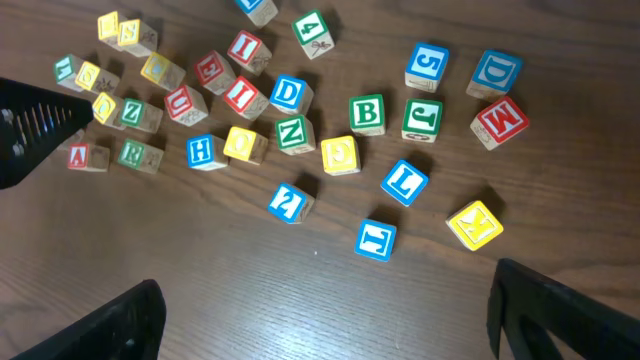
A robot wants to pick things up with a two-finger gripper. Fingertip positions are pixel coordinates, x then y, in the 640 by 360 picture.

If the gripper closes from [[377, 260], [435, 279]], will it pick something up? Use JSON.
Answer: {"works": false, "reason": "finger_hits_object"}

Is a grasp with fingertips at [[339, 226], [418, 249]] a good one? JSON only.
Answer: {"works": true}

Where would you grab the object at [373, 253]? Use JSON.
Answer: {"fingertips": [[350, 231], [405, 246]]}

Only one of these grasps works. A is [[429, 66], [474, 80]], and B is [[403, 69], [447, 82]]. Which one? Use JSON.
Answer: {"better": "B", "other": "finger_hits_object"}

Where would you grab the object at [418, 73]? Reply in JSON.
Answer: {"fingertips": [[399, 66], [453, 80]]}

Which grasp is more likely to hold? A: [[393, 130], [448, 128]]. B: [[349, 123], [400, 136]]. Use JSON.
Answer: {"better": "A", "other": "finger_hits_object"}

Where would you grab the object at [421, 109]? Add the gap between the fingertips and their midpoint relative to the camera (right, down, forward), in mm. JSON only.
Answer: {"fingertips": [[393, 119], [449, 131]], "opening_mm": 51, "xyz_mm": [97, -49, 301]}

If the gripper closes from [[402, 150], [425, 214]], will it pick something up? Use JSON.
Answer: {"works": true}

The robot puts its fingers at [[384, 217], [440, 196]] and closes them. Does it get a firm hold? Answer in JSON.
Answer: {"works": false, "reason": "slips"}

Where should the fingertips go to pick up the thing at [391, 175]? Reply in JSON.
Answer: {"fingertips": [[381, 168], [427, 202]]}

